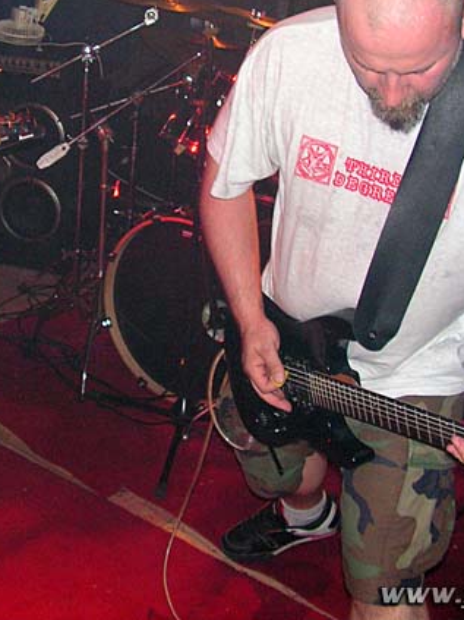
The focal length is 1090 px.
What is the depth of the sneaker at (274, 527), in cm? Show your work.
Edge pixels: (221, 548), (337, 506)
Real span across the view ~ 31.4 cm
Apparent span = sqrt((337 - 221)**2 + (548 - 506)**2) = 123 px
Distance from the camera = focal length * real span / apparent span = 1090 * 31.4 / 123 = 278.3 cm
